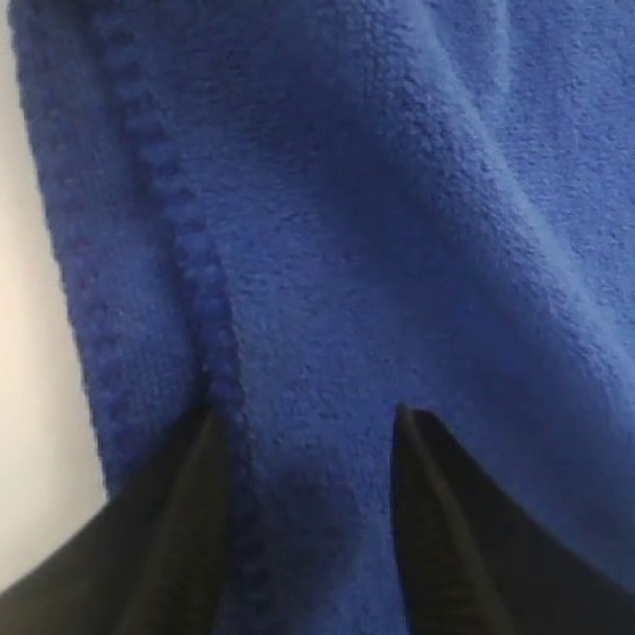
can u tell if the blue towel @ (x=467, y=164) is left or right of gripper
Right.

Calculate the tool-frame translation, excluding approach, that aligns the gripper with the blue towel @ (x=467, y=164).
Right: 23 millimeters, up: 45 millimeters.

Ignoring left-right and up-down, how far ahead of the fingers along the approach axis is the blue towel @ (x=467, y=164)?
~8 millimeters.

